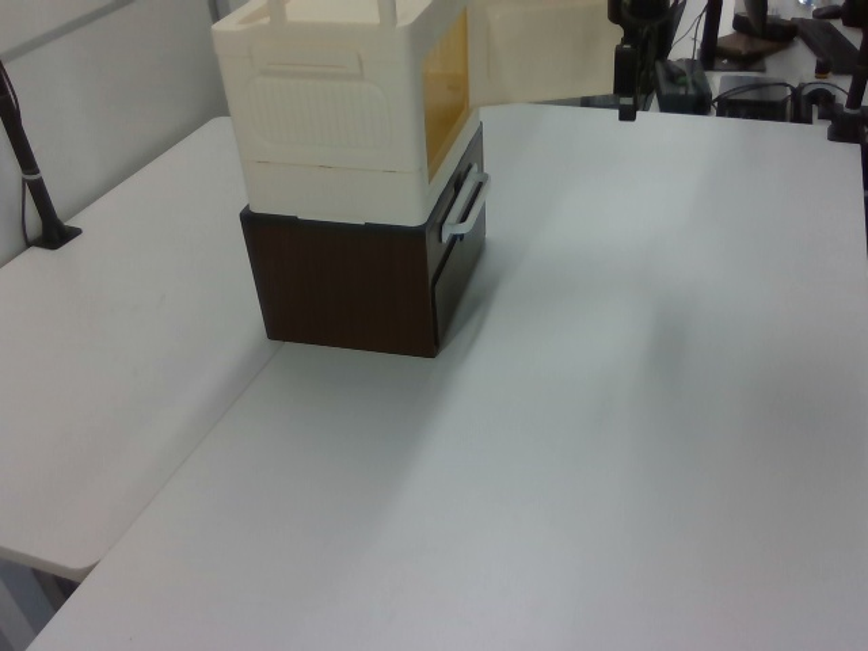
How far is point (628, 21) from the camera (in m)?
1.003
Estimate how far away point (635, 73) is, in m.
1.008
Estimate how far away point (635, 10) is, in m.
0.992
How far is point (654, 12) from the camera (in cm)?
99.4
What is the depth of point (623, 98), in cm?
104.8
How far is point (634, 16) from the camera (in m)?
0.997
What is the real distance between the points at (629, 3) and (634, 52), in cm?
5.8
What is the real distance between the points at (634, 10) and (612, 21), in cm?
3.6
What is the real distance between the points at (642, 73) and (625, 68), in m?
0.037
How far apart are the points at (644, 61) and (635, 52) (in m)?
0.044
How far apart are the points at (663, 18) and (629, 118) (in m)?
0.125
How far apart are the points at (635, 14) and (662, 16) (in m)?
0.035
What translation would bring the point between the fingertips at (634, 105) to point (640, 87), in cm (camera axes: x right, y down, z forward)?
1.5, -3.0, 2.4
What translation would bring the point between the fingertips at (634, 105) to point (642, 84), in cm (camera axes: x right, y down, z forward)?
1.6, -3.3, 2.1
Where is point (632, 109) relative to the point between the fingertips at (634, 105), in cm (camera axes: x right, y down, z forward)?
-1.3, 1.8, -4.6
